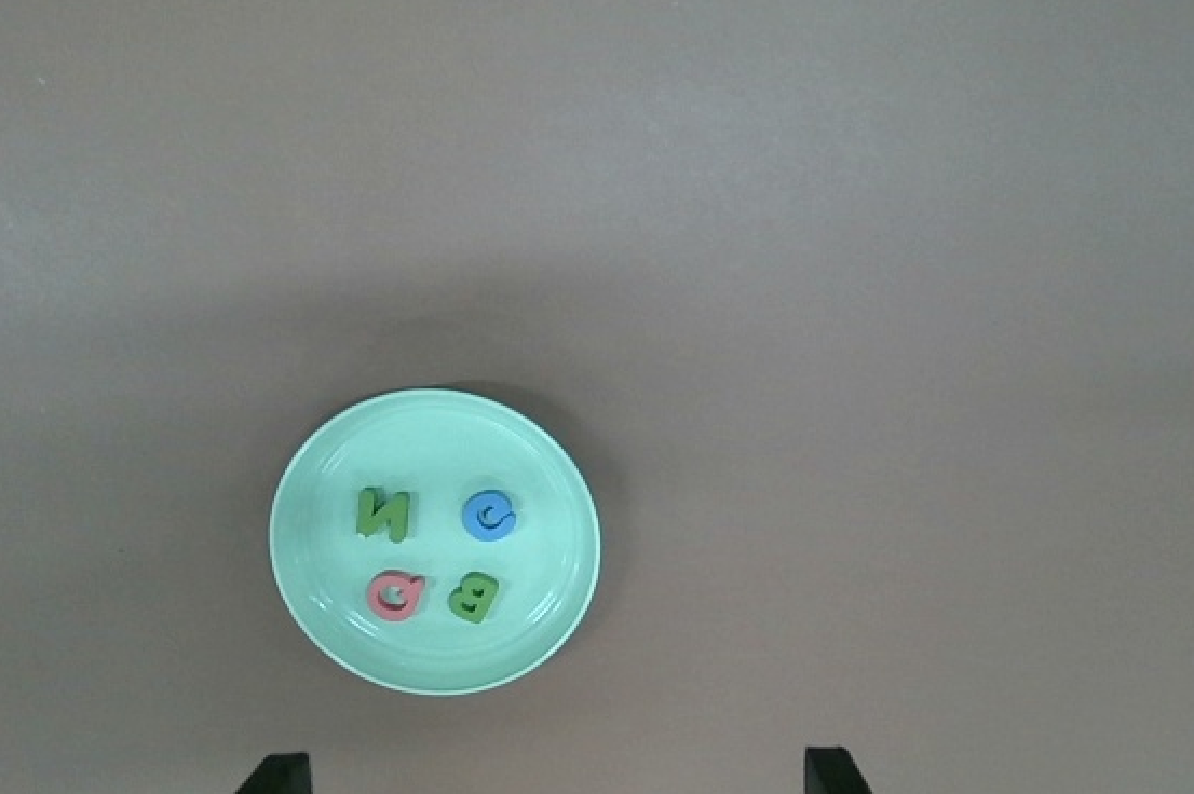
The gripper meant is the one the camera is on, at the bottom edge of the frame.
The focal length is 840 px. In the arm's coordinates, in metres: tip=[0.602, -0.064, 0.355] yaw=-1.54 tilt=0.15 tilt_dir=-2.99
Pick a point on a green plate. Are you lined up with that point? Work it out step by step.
Green plate: pixel (486, 544)
Where the gripper would land: (578, 405)
Offset right in the image ~ -0.061 m
Offset up in the image ~ -0.087 m
Image right, in the arm's axes = (cos(yaw), sin(yaw)) = (cos(-1.54), sin(-1.54)) = (0.031, -1.000)
Image up, in the arm's axes = (-sin(yaw), cos(yaw)) = (1.000, 0.031)
Move = offset right * image right + offset up * image up = -0.061 * (0.031, -1.000) + (-0.087) * (1.000, 0.031) = (-0.089, 0.058) m
Goal = tip + move = (0.602, -0.064) + (-0.089, 0.058) = (0.513, -0.006) m
Distance to move = sqrt((-0.089)**2 + 0.058**2) = 0.106 m
Lined up (within 0.02 m)? 0.106 >= 0.02, so no
